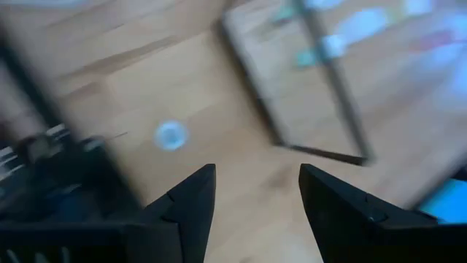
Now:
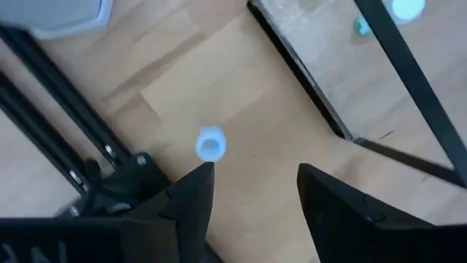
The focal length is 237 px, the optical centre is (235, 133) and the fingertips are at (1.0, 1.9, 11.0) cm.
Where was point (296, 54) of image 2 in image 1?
[250, 71]
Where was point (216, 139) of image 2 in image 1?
[177, 129]
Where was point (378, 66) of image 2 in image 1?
[312, 91]
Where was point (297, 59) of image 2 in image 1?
[250, 75]
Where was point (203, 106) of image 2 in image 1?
[163, 103]
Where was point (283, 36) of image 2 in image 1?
[242, 55]
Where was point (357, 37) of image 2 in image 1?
[297, 67]
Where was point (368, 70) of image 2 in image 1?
[304, 93]
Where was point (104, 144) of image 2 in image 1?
[54, 123]
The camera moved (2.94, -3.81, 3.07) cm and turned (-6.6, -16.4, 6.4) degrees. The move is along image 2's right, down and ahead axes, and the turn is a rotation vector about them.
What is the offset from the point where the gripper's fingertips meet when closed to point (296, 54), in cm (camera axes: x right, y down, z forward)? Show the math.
In image 1: (250, 71)
Lens distortion: small
With the camera's turn undone = (250, 71) rotated by (6.6, 16.4, -6.4) degrees = (314, 31)
Parallax in y = 31 - 54 = -23 px
Pixels from centre = 31 - 133 = -102 px
Depth = (focal length · move down - pixels from centre · move ahead) / parallax = (237 · (-3.81) - (-102) · 3.07) / (-23) = (-902.97 - (-313.14)) / (-23) = -589.83 / (-23) = 25.6 cm
Right of the camera = (x - centre x) · depth / focal length = (296 - 235) · 25.6 / 237 = 6.6 cm
Down from the camera = (y - centre y) · depth / focal length = (54 - 133) · 25.6 / 237 = -8.5 cm
From the fingertips = (right, down, depth) - fingertips = (6.6, -8.5, 25.6) - (1.0, 1.9, 11.0) = (5.6, -10.4, 14.6) cm
Would closing now pinch that exact spot? no
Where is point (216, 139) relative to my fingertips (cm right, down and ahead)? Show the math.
In image 1: (177, 129)
Lens distortion: small
With the camera's turn undone = (177, 129) rotated by (6.6, 16.4, -6.4) degrees = (244, 105)
Parallax in y = 105 - 139 = -34 px
Pixels from centre = 105 - 133 = -28 px
Depth = (focal length · move down - pixels from centre · move ahead) / parallax = (237 · (-3.81) - (-28) · 3.07) / (-34) = (-902.97 - (-85.96)) / (-34) = -817.01 / (-34) = 24.0 cm
Right of the camera = (x - centre x) · depth / focal length = (216 - 235) · 24.0 / 237 = -1.9 cm
Down from the camera = (y - centre y) · depth / focal length = (139 - 133) · 24.0 / 237 = 0.6 cm
From the fingertips = (right, down, depth) - fingertips = (-1.9, 0.6, 24.0) - (1.0, 1.9, 11.0) = (-2.9, -1.3, 13.0) cm
Would closing now pinch that exact spot? no
